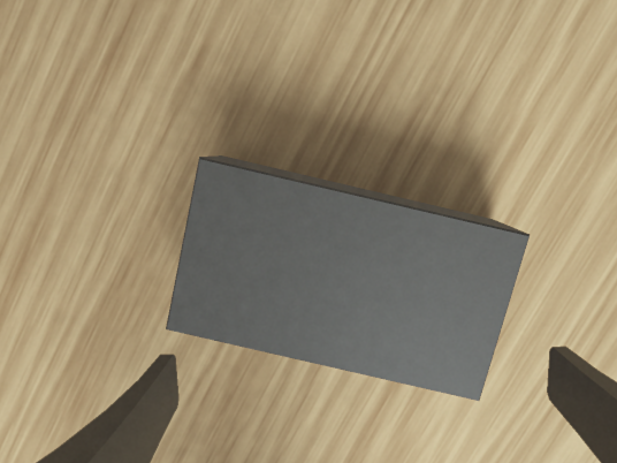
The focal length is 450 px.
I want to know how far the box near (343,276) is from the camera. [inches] 7.1 in
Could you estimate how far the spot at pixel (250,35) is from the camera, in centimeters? 20.3 cm
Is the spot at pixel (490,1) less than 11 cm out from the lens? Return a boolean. false
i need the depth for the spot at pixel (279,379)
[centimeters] 23.3 cm
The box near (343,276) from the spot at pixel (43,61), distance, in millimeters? 170 mm
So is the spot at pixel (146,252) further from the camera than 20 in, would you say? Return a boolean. false
